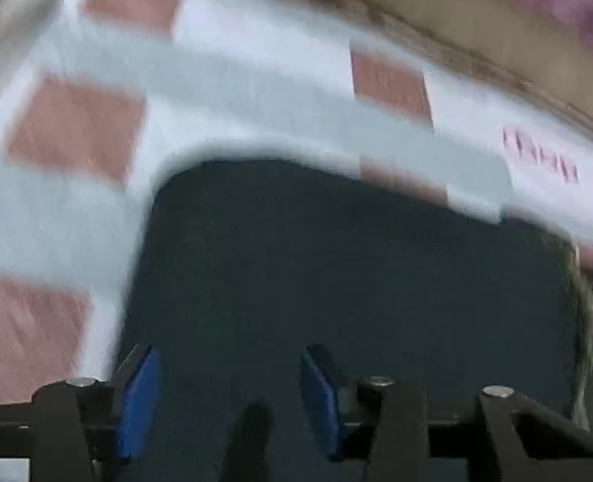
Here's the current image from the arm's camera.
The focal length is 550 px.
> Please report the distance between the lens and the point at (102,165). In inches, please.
11in from the camera.
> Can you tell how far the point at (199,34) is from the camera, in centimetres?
It's about 35cm away.
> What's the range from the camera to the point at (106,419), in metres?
About 0.09m from the camera.
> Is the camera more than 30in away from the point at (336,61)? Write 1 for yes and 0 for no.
0
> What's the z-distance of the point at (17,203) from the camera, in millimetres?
Its depth is about 236mm.
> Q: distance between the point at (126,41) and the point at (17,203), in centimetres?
The distance is about 14cm.
